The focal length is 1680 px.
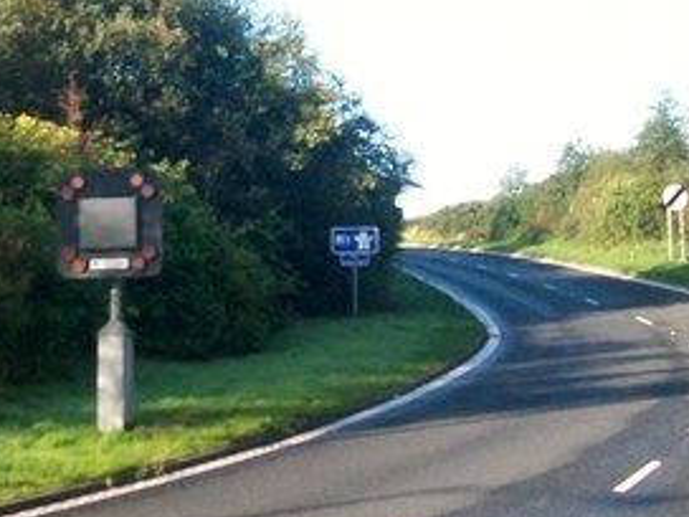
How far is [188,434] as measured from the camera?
1937cm

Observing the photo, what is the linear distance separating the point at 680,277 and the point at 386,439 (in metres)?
49.3

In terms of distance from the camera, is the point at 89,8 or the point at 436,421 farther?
the point at 89,8

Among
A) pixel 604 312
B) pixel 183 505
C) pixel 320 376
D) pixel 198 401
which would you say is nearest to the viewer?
pixel 183 505

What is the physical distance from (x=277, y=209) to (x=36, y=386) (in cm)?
1869

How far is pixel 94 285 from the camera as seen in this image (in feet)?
90.1

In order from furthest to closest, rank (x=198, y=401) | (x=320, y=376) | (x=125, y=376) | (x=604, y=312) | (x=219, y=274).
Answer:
1. (x=604, y=312)
2. (x=219, y=274)
3. (x=320, y=376)
4. (x=198, y=401)
5. (x=125, y=376)

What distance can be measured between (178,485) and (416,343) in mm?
20273

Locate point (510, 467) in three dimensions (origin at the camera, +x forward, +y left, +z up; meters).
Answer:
(16.98, -1.63, -2.06)

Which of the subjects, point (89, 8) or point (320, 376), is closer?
point (320, 376)

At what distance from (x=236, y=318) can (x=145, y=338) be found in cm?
242

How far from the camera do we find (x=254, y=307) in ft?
111

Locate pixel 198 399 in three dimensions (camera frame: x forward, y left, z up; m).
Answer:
(23.32, 2.02, -1.95)

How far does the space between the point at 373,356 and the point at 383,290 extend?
1774 centimetres

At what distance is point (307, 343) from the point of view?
3631 cm

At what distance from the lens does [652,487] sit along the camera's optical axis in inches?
608

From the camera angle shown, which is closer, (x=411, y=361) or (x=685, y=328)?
(x=411, y=361)

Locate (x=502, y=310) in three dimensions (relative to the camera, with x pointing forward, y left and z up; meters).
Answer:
(50.56, -4.64, -1.52)

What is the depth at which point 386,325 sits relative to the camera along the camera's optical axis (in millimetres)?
41790

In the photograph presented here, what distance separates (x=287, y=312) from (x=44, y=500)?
96.2ft

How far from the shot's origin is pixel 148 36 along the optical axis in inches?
1569

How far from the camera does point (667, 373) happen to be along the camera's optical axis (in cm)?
2919

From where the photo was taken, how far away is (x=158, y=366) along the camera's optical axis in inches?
1153
